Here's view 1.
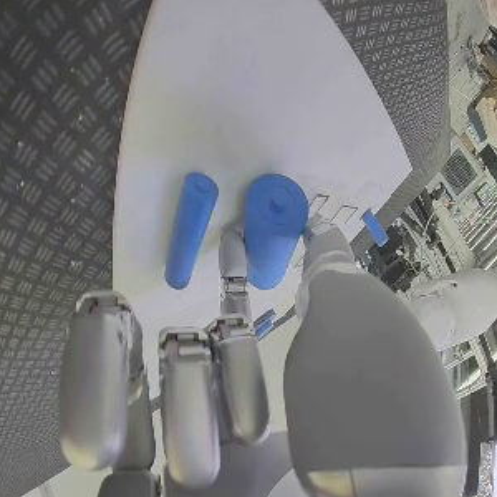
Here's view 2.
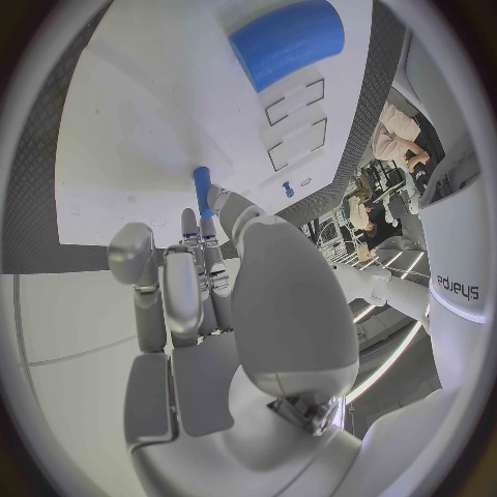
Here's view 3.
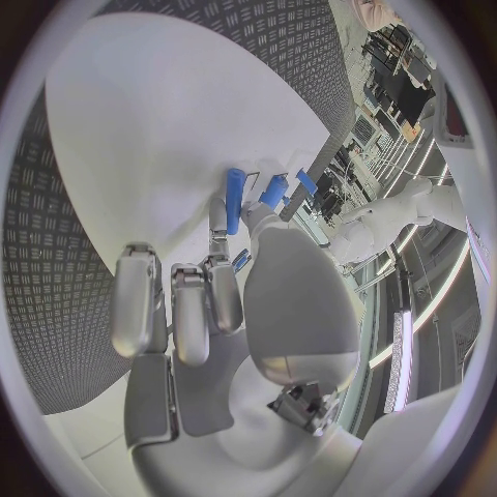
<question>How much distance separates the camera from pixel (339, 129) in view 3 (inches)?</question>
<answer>Approximately 10.5 inches.</answer>
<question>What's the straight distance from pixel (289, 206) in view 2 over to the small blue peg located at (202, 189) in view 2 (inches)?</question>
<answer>Estimated: 11.1 inches.</answer>
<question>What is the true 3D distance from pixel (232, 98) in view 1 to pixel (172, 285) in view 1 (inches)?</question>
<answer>They're about 2.9 inches apart.</answer>
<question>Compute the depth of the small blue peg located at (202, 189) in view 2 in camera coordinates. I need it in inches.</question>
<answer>The camera is 4.9 inches from the small blue peg located at (202, 189) in view 2.</answer>
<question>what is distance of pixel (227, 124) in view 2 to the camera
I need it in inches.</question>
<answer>4.1 inches.</answer>
